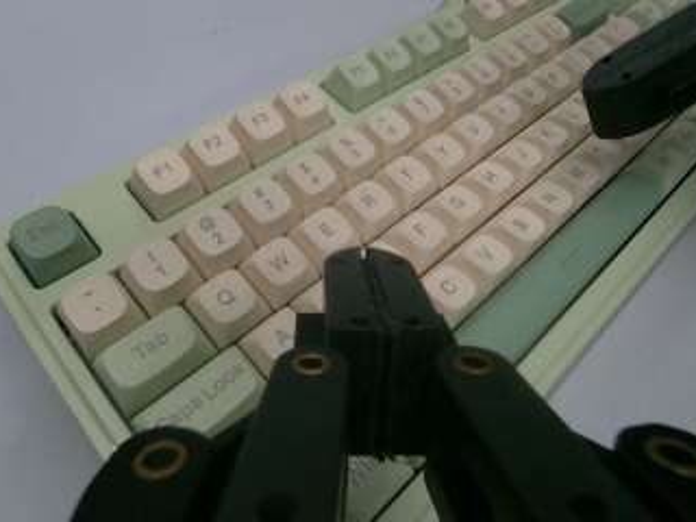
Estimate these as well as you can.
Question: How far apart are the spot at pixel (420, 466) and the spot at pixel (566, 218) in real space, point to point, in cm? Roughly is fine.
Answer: 10 centimeters

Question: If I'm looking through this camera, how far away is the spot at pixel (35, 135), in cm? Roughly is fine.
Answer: 19 centimeters

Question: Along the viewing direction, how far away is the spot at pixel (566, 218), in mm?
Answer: 168 millimeters

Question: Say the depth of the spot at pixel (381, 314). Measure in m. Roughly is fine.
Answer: 0.08 meters

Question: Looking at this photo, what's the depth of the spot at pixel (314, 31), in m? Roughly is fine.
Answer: 0.26 meters

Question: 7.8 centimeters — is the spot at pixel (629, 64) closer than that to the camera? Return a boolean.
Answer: false

